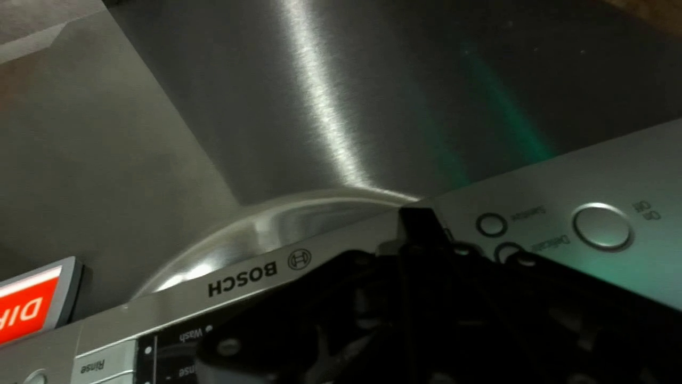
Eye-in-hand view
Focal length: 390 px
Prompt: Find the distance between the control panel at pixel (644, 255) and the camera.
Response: 6.2 inches.

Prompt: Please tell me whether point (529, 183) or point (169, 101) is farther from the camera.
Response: Point (169, 101).

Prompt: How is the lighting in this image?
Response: It is fairly dim, with a bright streak of light reflecting off the brushed metal.

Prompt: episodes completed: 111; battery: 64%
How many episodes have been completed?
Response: 111 episodes

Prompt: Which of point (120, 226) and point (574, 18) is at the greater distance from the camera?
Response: Point (574, 18).

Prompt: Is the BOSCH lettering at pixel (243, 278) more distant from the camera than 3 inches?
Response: Yes.

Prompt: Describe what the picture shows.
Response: An upside-down close view of the stainless steel front of a Bosch dishwasher with its control panel, a red and white sign at the left edge, and a dark gripper in the foreground.

